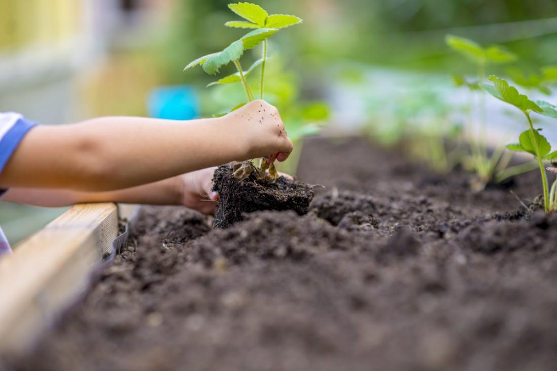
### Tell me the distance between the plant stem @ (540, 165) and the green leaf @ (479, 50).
Estimated: 23.7cm.

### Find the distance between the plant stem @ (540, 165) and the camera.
Estimated at 81.1cm.

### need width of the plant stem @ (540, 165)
Looks like 0.5cm.

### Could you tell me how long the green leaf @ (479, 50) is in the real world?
About 9.2cm.

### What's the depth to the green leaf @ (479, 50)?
I'd say 99.6cm.

